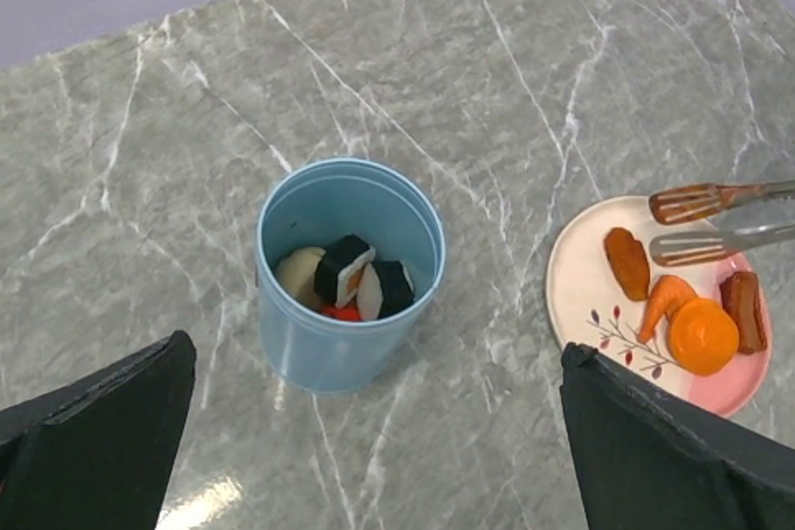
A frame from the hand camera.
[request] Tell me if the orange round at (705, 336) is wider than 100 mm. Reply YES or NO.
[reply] NO
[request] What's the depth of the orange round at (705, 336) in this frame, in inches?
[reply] Roughly 20.3 in from the viewpoint.
